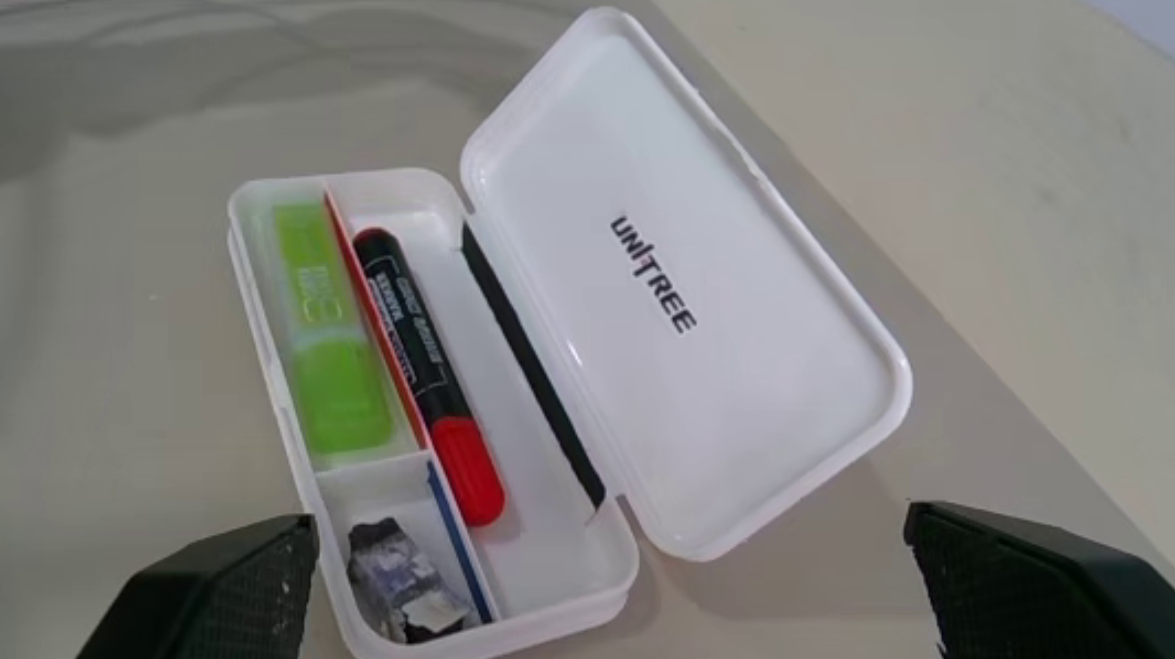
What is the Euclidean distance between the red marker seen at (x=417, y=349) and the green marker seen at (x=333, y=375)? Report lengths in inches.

Close to 1.1 inches.

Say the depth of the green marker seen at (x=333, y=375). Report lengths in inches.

10.9 inches or so.

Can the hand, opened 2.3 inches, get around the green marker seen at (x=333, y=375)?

Yes.

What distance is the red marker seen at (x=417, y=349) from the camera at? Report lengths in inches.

Somewhere near 11.2 inches.

